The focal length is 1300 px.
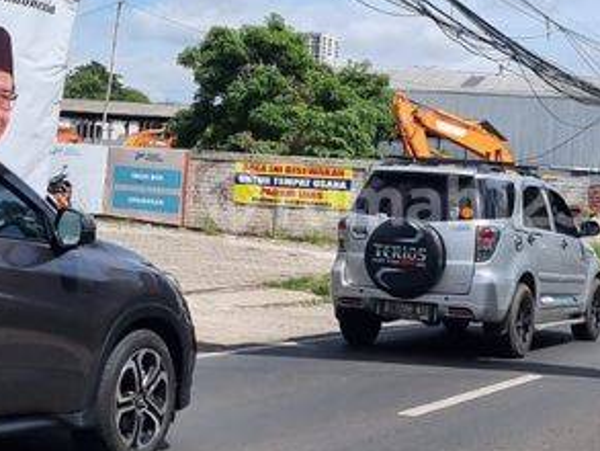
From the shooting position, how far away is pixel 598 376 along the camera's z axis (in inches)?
478

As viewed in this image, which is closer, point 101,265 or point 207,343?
point 101,265

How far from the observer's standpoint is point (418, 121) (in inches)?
1282

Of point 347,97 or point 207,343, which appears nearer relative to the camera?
point 207,343

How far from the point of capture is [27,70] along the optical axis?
1093 cm

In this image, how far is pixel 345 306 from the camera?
13.2 m

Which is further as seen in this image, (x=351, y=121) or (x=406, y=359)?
(x=351, y=121)

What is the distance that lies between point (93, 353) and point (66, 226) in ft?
2.23

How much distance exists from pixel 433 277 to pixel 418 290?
189mm

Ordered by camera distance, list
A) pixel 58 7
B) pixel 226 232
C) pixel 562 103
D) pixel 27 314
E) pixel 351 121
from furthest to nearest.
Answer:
pixel 562 103 → pixel 351 121 → pixel 226 232 → pixel 58 7 → pixel 27 314

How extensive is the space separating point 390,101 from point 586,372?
33693 millimetres

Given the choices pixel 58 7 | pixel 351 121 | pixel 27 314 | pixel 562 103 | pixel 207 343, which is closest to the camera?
pixel 27 314

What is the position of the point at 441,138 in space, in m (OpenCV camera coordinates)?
(3.68, -2.27, 33.66)

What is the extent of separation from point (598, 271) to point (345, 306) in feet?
13.3

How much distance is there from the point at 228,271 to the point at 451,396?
13.2 metres

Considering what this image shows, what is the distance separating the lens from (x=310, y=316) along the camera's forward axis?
17312 millimetres

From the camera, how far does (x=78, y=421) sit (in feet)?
22.2

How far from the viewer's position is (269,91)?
136 ft

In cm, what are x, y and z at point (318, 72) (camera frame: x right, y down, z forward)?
(62, -511, 4348)

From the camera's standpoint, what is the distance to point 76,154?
34.9 metres

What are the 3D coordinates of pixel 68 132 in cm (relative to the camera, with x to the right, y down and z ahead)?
(-817, -331, 4670)

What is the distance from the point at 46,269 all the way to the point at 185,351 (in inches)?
50.5

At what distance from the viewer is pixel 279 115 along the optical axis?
132 ft
